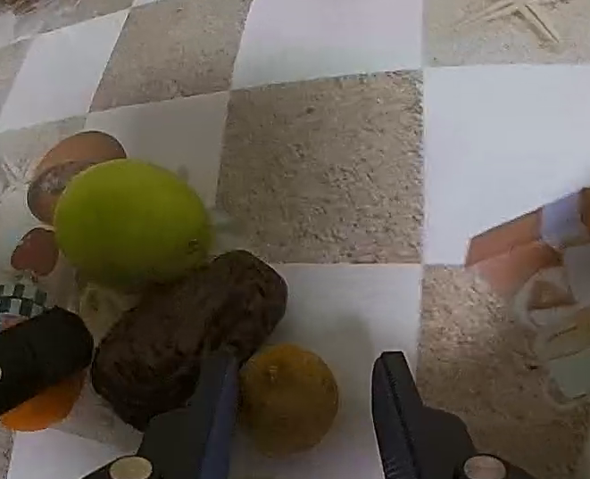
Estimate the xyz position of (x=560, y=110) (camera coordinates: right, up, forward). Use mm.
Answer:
(74, 36, 138)

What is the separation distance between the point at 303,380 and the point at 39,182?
145mm

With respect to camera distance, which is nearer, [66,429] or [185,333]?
[185,333]

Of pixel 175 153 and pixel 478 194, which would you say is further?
pixel 175 153

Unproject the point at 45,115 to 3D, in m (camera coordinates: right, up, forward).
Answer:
(-0.108, 0.053, 0.217)

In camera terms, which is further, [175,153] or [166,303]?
[175,153]

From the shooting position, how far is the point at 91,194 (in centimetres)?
14.0

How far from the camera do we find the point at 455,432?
0.297 ft

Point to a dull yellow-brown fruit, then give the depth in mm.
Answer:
(289, 400), 116 mm

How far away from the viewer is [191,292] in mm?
135

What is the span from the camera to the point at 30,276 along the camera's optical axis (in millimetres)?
186

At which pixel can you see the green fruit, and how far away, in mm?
(132,222), 138 mm

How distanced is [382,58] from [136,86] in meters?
0.096

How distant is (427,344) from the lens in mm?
132

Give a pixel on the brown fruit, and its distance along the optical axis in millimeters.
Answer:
[186, 338], 125 millimeters

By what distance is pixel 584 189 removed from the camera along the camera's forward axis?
0.426ft

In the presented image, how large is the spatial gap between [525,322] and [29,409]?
5.43 inches

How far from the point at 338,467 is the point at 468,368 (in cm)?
4.0

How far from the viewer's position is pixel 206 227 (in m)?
0.151

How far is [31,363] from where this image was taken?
0.405ft
